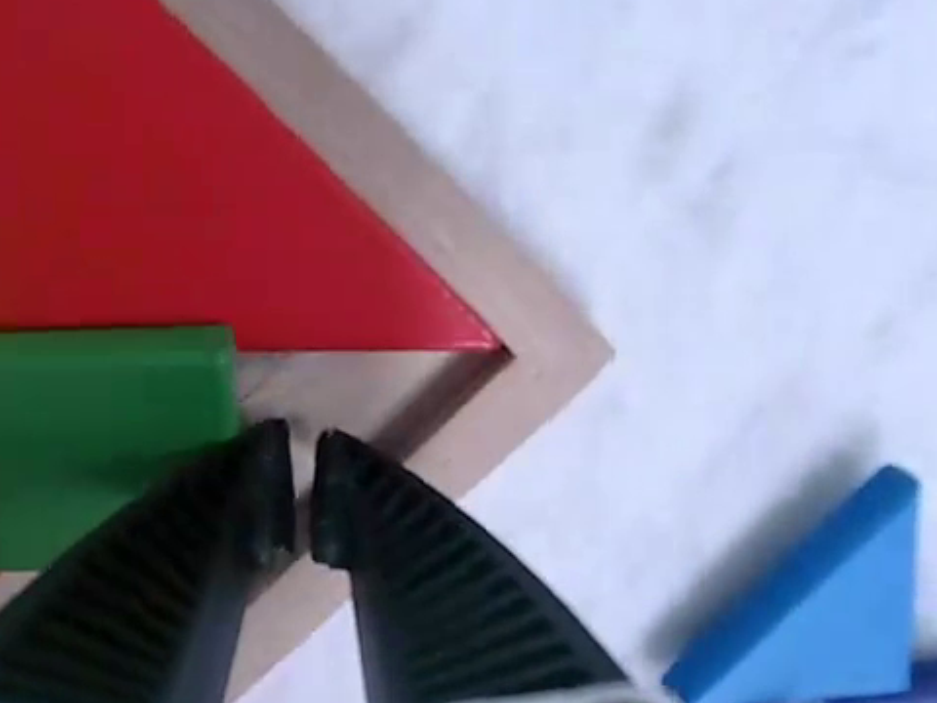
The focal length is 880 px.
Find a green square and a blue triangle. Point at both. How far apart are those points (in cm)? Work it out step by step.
Green square: at (86, 432), depth ≈ 11.4 cm
Blue triangle: at (828, 606), depth ≈ 12.3 cm
Difference across the image ≈ 10.3 cm
Depth difference = 12.3 − 11.4 = 0.9 cm
Total distance = √(difference across the image² + depth difference²) = √(10.3² + 0.9²) = 10.3 cm
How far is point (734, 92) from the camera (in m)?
0.113
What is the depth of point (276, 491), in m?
0.113
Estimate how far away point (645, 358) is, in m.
0.121
